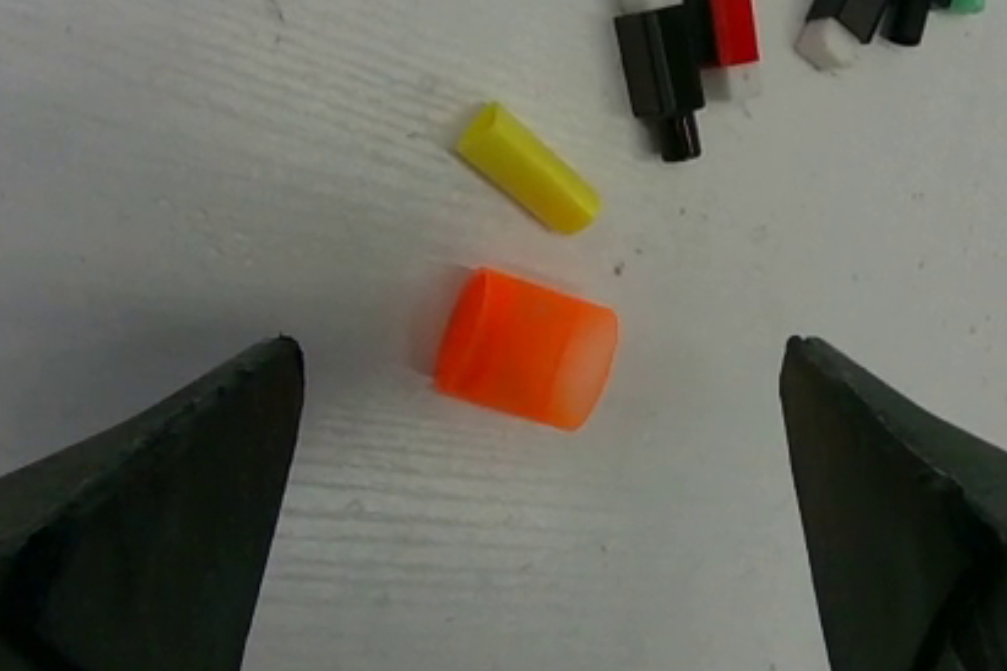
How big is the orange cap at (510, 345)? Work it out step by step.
Real span: about 3.3 cm
Edges: (450, 325), (606, 377)
Span in pixels = sqrt((606 - 450)^2 + (377 - 325)^2) = 164 px
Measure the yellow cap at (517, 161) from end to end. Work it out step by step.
Real span: about 3.2 cm
Edges: (470, 122), (591, 222)
Span in pixels = sqrt((591 - 470)^2 + (222 - 122)^2) = 157 px
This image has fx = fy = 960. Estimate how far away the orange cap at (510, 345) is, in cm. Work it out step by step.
Distance = focal length * real span / span in pixels = 960 * 3.3 / 164 = 19.3 cm
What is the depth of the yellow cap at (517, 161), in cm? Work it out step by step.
Distance = focal length * real span / span in pixels = 960 * 3.2 / 157 = 19.6 cm
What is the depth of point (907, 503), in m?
0.092
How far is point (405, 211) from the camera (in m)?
0.185
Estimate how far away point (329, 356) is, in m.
0.180
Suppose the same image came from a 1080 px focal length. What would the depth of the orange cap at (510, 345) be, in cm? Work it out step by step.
Distance = focal length * real span / span in pixels = 1080 * 3.3 / 164 = 21.7 cm
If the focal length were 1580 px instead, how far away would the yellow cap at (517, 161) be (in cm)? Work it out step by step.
Distance = focal length * real span / span in pixels = 1580 * 3.2 / 157 = 32.2 cm
